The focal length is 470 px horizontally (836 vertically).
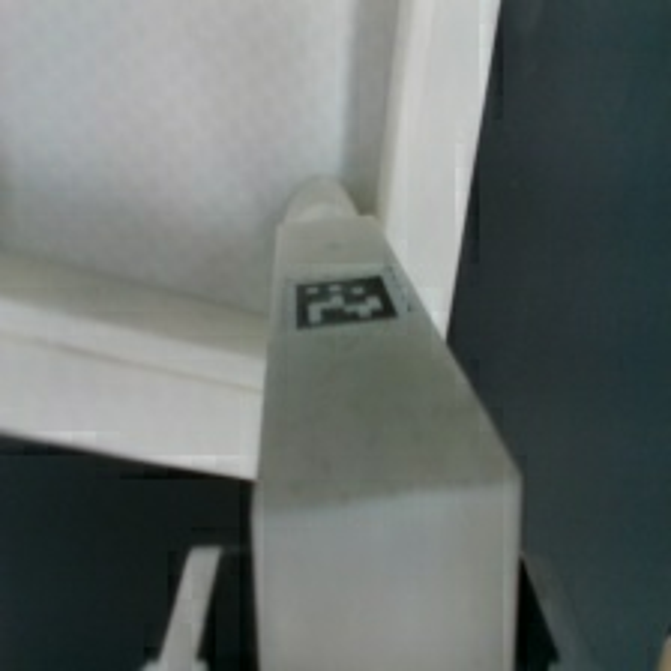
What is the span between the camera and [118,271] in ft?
0.609

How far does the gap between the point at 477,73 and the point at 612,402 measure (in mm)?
123

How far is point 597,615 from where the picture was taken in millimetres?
246

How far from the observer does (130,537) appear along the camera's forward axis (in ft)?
0.698

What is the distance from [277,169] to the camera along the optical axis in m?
0.183

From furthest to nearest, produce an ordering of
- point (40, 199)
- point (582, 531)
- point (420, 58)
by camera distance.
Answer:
1. point (582, 531)
2. point (40, 199)
3. point (420, 58)

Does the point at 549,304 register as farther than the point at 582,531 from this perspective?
No

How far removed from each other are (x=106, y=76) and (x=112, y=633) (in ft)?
0.468

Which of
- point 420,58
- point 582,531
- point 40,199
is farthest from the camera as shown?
point 582,531

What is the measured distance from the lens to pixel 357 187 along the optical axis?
187mm

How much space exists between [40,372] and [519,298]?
0.611 ft

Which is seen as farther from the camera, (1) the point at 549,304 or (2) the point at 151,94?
(1) the point at 549,304

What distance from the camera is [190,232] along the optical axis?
18.5 centimetres

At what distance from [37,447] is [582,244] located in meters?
0.236

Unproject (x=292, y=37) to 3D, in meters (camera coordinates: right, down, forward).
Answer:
(-0.018, -0.060, 0.173)

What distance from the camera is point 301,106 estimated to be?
17.9 centimetres

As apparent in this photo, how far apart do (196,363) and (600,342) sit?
17.4 cm

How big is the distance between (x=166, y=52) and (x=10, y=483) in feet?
0.412

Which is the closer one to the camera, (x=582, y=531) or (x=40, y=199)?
(x=40, y=199)

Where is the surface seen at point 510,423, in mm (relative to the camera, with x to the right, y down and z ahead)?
(78, 24, 218)

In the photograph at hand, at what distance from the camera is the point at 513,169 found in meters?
0.193

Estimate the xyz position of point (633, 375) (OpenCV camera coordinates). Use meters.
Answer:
(0.135, 0.012, 0.218)

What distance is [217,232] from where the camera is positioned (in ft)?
0.610
